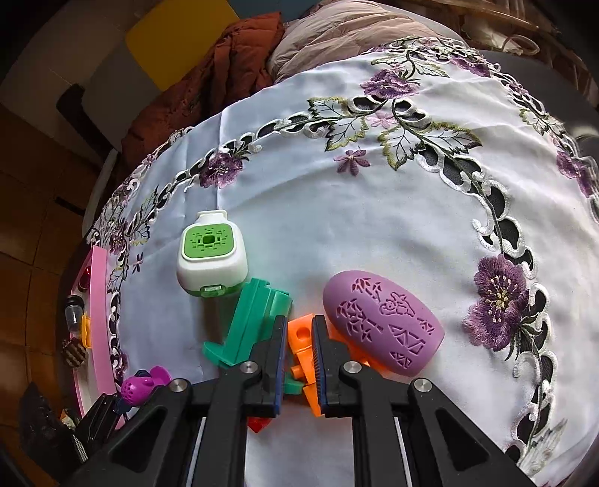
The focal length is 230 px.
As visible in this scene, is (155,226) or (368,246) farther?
(155,226)

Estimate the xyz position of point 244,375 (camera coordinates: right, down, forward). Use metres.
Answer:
(-0.018, 0.039, 0.071)

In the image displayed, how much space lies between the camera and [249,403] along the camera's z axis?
6.2 centimetres

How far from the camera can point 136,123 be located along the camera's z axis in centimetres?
51.5

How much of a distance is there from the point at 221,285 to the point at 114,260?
0.27 m

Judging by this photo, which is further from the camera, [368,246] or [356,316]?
[368,246]

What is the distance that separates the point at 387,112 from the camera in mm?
170

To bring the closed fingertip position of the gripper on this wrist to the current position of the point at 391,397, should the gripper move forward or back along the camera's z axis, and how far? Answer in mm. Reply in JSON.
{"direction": "back", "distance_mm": 65}

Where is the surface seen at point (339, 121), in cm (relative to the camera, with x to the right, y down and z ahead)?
(3.9, -13.1, 18.5)

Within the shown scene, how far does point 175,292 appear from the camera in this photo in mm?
198

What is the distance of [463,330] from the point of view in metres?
0.11

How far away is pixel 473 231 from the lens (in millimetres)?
119

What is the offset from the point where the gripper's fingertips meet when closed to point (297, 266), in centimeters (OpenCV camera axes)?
(-0.1, -3.4, 3.1)

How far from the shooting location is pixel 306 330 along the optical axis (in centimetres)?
12.2

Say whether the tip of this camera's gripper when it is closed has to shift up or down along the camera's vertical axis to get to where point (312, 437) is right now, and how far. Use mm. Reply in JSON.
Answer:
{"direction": "down", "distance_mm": 77}

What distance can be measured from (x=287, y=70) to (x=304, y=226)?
1.225ft

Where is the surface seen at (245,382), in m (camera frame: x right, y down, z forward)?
(-0.018, 0.040, 0.068)

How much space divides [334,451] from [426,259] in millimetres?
137

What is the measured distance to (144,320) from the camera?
205 mm

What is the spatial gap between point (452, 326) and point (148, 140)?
2.282ft

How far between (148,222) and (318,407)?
0.28 m

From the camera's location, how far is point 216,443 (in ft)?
0.14

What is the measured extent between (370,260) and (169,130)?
550 millimetres

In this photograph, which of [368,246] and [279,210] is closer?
[368,246]

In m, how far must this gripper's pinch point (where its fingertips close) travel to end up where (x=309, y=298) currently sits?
0.03

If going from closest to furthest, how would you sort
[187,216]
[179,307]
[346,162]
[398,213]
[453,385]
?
1. [453,385]
2. [398,213]
3. [346,162]
4. [179,307]
5. [187,216]

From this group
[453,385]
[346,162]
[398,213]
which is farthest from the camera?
[346,162]
